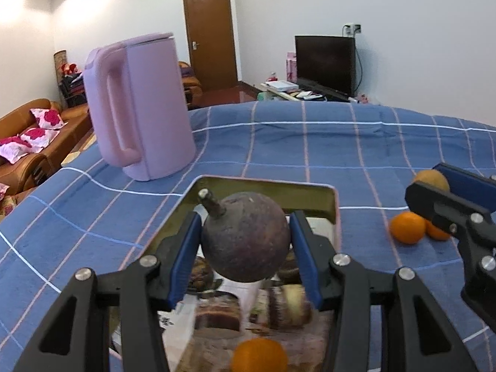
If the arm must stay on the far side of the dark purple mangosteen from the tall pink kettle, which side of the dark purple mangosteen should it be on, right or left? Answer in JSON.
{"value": "right"}

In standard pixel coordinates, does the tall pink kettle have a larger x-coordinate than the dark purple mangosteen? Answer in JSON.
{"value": "no"}

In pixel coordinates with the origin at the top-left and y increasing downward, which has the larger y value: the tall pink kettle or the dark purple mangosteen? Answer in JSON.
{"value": "the dark purple mangosteen"}

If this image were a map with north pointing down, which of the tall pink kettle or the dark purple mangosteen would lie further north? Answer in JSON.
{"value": "the dark purple mangosteen"}

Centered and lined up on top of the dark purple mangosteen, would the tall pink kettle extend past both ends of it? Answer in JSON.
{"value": "yes"}

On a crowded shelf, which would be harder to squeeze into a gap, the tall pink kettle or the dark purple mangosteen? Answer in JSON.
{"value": "the tall pink kettle"}

